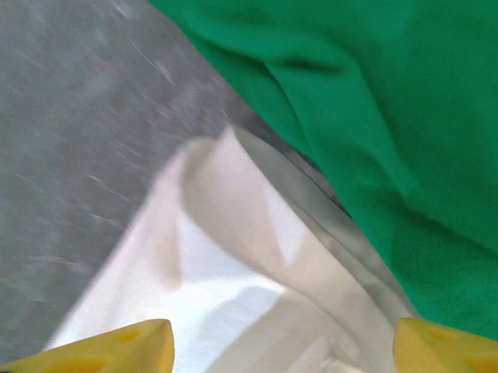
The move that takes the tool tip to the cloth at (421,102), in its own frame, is 4 cm right, 6 cm up and 3 cm forward.
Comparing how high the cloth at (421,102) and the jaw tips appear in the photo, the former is higher.
